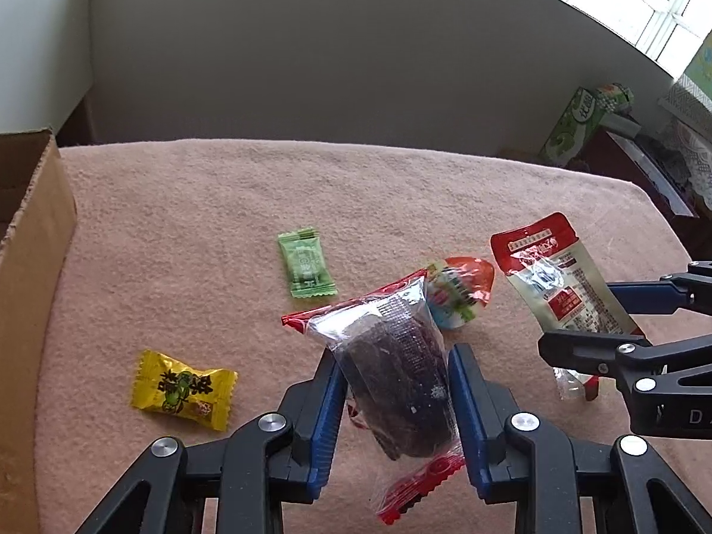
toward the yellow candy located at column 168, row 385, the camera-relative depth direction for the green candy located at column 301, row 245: closer
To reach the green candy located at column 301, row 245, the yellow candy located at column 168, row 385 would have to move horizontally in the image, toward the right.
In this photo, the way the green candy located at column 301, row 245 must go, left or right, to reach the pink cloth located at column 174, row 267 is left.
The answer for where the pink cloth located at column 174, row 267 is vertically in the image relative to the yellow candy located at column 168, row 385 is up.
